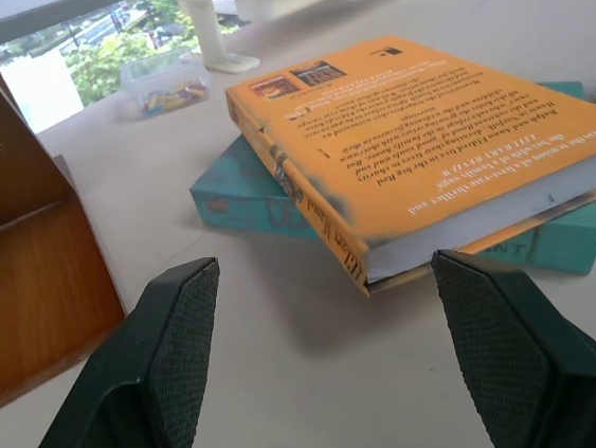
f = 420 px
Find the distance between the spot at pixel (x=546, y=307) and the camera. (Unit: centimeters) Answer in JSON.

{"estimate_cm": 7.0}

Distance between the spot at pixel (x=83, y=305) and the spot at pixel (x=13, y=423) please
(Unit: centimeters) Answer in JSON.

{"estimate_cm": 6.8}

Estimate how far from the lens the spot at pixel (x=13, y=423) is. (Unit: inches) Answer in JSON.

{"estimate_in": 7.3}

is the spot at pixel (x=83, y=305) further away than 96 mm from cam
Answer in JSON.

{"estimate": true}

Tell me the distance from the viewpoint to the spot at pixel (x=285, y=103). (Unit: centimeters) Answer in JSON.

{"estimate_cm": 26.7}

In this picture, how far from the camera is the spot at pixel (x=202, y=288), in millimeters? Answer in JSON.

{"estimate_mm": 92}

